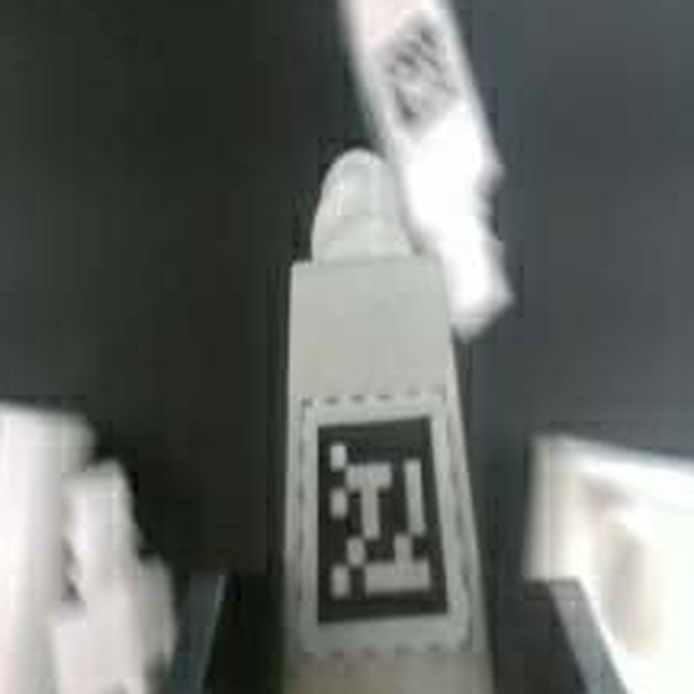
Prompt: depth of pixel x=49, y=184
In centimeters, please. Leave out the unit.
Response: 22.4

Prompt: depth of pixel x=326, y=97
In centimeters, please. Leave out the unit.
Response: 21.7

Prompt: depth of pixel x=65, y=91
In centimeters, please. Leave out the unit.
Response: 22.6

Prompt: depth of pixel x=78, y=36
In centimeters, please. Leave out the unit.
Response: 22.8

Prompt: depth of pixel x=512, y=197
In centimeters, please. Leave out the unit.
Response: 20.7

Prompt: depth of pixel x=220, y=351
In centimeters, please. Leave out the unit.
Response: 21.3

